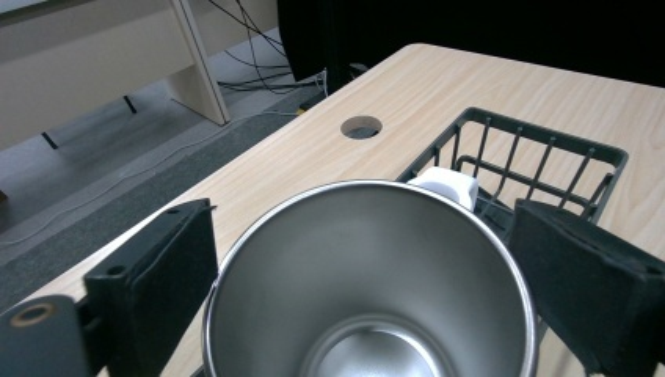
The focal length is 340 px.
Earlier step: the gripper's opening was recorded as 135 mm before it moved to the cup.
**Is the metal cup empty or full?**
Empty

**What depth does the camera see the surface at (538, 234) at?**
80 mm

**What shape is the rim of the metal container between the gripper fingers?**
Round

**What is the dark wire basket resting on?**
The dark wire basket is on the light wooden table.

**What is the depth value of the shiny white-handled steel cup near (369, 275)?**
122 mm

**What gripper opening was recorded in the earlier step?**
135 mm

